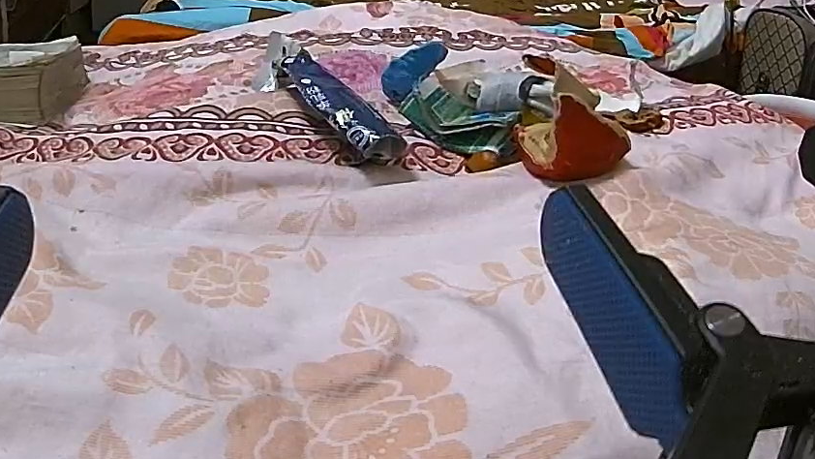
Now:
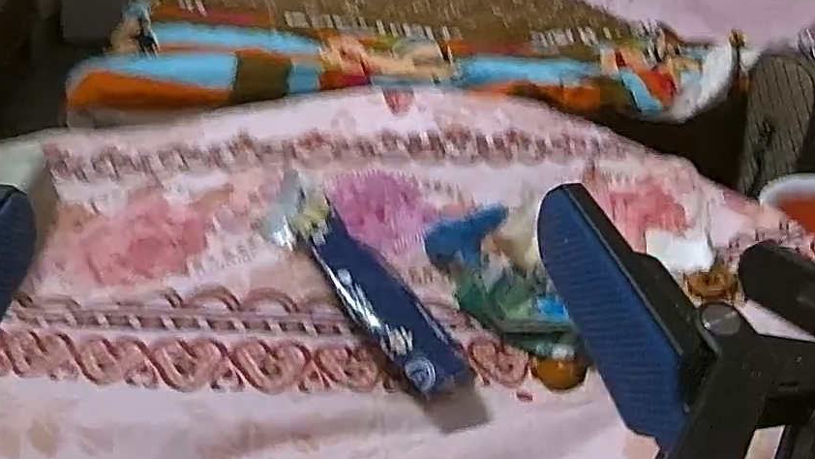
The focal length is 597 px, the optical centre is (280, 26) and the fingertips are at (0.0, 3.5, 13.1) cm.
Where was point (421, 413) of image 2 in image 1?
[363, 176]
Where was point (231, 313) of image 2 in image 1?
[220, 120]
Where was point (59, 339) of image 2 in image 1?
[82, 140]
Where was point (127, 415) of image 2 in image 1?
[129, 169]
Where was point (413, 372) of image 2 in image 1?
[352, 135]
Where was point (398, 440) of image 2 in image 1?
[342, 191]
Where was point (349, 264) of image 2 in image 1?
[313, 76]
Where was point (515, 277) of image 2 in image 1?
[450, 95]
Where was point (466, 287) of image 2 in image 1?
[409, 102]
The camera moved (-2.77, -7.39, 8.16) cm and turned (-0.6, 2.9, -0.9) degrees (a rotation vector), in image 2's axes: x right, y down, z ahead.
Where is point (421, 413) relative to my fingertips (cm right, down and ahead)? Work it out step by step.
Match in image 1: (363, 176)
Lens distortion: too large to triangulate
Estimated depth ≈ 17.7 cm
Right of the camera ≈ 5.1 cm
Down from the camera ≈ 13.9 cm
From the fingertips = (right, down, depth) − fingertips = (5.1, 13.9, 17.7) − (0.0, 3.5, 13.1) = (5.1, 10.4, 4.6) cm
Between the fingers? no
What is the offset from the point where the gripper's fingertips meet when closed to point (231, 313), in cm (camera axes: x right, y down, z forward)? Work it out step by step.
Match in image 1: (220, 120)
Lens distortion: too large to triangulate
Estimated depth ≈ 22.7 cm
Right of the camera ≈ -2.0 cm
Down from the camera ≈ 11.9 cm
From the fingertips = (right, down, depth) − fingertips = (-2.0, 11.9, 22.7) − (0.0, 3.5, 13.1) = (-2.0, 8.4, 9.6) cm
Between the fingers? no
